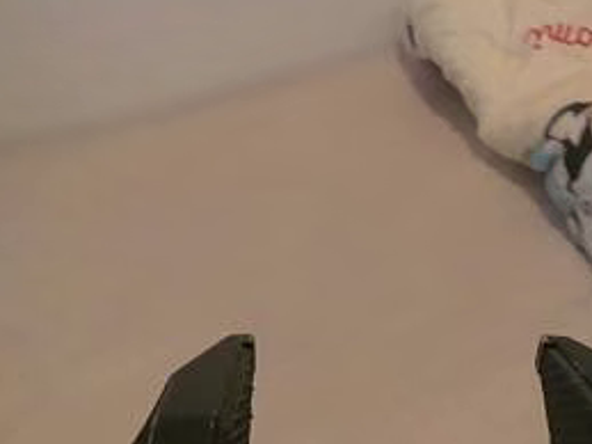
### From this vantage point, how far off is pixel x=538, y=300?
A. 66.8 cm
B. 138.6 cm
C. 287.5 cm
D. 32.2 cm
A.

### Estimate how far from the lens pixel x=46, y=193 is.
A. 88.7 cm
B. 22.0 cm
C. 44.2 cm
A.

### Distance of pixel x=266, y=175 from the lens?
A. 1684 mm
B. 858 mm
B.

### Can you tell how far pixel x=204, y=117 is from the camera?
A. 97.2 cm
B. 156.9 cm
A.

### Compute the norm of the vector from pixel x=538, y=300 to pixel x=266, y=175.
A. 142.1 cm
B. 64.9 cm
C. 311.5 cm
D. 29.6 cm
D.

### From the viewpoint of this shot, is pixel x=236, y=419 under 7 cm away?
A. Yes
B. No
B.

